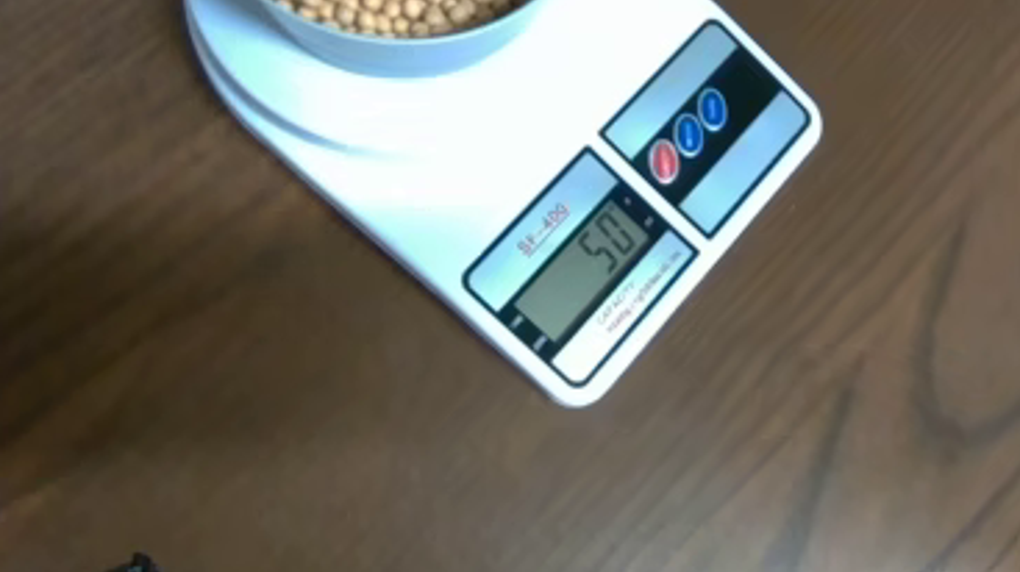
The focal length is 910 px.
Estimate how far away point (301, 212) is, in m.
0.32
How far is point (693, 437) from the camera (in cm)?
32.3
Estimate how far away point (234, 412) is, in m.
0.30
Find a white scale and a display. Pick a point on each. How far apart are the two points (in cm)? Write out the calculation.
White scale: pixel (562, 173), depth: about 31.4 cm
Display: pixel (593, 256), depth: about 31.3 cm
Offset in the image plane: about 3.1 cm
Depth offset = 31.4 - 31.3 = 0.1 cm
Distance = sqrt(offset in the image plane^2 + depth offset^2) = sqrt(3.1^2 + 0.1^2) = 3.1 cm
